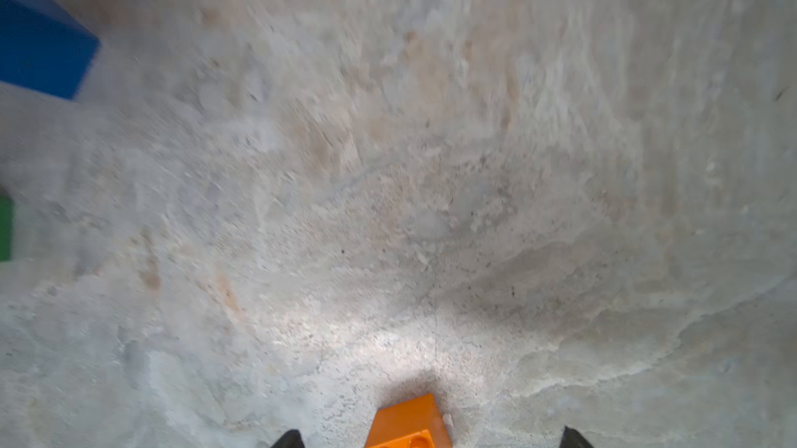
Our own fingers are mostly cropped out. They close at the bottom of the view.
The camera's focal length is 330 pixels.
Prompt: How far are you from the orange brick? Measure from the fingertips.
Response: About 56 mm

